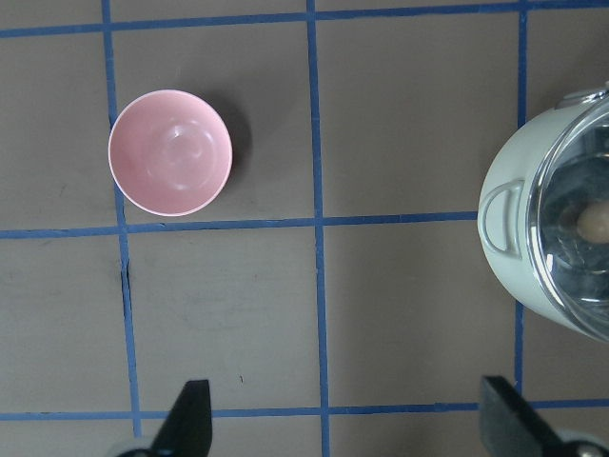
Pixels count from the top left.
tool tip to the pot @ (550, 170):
319 mm
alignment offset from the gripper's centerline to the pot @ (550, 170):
201 mm right / 85 mm up
